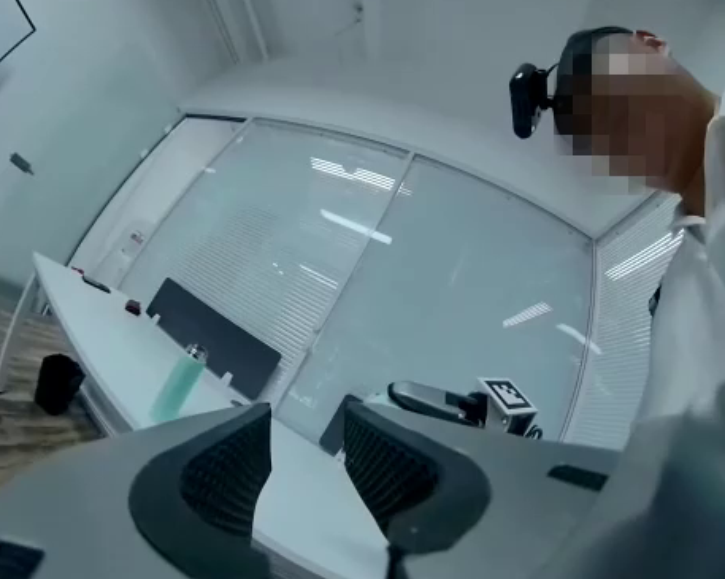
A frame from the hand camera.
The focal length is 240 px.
- whether the spot at pixel (146, 295) is farther from the viewer than the spot at pixel (224, 84)
A) No
B) Yes
- A
- The spot at pixel (272, 143): less than 4 meters from camera?
A) Yes
B) No
- A
- From this vantage point, how far off is the spot at pixel (213, 229)?
A) 0.55 meters
B) 1.21 meters
- B
- Of the spot at pixel (243, 81) and the spot at pixel (440, 348), which is a longer way from the camera?
A) the spot at pixel (440, 348)
B) the spot at pixel (243, 81)
- B
- The spot at pixel (176, 299) — depth?
A) 1.90 meters
B) 1.02 meters
- B
- The spot at pixel (440, 348) from the spot at pixel (176, 299), distance?
A) 1.33 meters
B) 2.74 meters
C) 1.91 meters
- A
- Distance between the spot at pixel (243, 81) and the spot at pixel (224, 84) please
A) 0.45 meters
B) 0.25 meters
- B
